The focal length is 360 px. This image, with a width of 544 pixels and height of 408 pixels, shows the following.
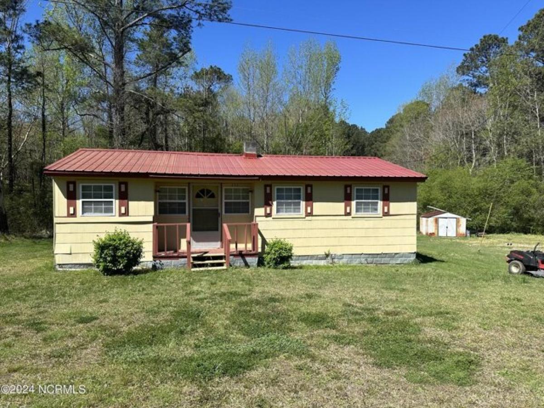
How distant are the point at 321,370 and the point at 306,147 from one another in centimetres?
2489

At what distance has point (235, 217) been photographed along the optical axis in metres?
10.3

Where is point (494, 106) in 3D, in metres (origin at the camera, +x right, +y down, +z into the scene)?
(17.62, -7.69, 28.17)

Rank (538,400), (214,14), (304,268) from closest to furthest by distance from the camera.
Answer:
(538,400)
(304,268)
(214,14)

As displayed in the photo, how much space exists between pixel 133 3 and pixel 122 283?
17.1 metres

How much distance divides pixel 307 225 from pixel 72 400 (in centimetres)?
782

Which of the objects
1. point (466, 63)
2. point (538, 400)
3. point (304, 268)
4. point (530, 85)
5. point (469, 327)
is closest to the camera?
point (538, 400)

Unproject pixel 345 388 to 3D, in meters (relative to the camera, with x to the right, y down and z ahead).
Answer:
(0.68, 1.71, 3.30)

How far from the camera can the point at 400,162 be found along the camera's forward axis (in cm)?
3759

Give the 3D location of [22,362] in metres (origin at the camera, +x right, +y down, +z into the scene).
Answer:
(-2.60, 1.66, 3.71)

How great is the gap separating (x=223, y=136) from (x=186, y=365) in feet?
77.0

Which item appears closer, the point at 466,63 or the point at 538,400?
the point at 538,400

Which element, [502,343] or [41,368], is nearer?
[41,368]

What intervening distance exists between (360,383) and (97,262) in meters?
7.01

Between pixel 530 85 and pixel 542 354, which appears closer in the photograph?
pixel 542 354

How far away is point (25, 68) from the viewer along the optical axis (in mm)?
16453

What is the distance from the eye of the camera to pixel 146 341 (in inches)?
171

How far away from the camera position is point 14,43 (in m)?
16.7

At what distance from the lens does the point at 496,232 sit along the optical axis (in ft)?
77.7

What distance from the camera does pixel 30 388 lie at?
3.19 meters

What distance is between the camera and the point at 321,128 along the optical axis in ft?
90.4

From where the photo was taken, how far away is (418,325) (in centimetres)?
500

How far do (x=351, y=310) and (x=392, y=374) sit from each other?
7.05ft
